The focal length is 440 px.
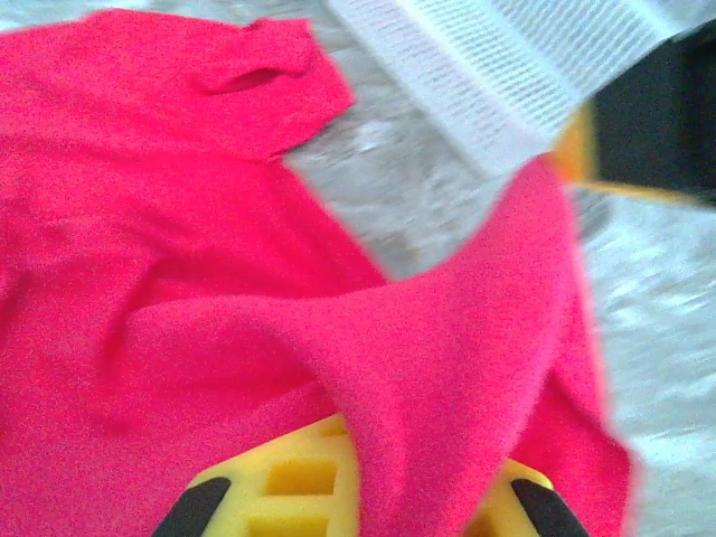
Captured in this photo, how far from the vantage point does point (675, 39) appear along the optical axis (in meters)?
0.16

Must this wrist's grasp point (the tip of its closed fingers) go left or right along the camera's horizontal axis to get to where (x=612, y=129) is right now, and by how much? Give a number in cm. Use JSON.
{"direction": "right", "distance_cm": 9.9}

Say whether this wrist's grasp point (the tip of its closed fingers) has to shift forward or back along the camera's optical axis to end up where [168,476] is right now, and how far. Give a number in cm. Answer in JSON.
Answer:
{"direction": "forward", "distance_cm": 15.2}

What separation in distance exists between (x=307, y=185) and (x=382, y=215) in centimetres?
7.0

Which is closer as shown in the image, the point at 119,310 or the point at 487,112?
the point at 119,310

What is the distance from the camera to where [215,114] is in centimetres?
38.0

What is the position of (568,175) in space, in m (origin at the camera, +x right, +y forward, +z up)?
(0.088, 0.188, 0.041)

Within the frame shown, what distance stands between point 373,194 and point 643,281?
0.914ft

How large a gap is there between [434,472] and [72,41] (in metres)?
0.46

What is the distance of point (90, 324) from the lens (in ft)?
0.92

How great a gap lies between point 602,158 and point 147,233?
288mm

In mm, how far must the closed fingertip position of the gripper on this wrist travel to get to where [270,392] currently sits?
192

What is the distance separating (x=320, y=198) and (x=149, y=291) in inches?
6.09

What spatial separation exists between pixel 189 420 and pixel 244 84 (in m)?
0.30

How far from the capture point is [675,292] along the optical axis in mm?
429

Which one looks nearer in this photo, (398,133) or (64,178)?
(64,178)

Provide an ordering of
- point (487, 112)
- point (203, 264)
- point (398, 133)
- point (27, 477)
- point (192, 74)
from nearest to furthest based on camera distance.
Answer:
1. point (27, 477)
2. point (203, 264)
3. point (487, 112)
4. point (192, 74)
5. point (398, 133)

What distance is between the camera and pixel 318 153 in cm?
39.8

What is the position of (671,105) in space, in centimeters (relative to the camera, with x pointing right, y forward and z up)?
(11.2, 15.8, 6.0)

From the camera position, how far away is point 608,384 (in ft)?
1.21

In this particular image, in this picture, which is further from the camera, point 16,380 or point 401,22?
point 401,22

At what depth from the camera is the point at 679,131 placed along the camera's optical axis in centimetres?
15.7

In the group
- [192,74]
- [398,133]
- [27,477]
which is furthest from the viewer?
[398,133]

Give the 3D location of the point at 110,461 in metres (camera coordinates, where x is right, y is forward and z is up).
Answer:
(-0.148, 0.253, -0.112)

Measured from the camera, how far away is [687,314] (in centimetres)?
42.0

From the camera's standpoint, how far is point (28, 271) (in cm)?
28.6

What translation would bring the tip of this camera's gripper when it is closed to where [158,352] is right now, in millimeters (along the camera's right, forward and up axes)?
(-129, 179, -17)
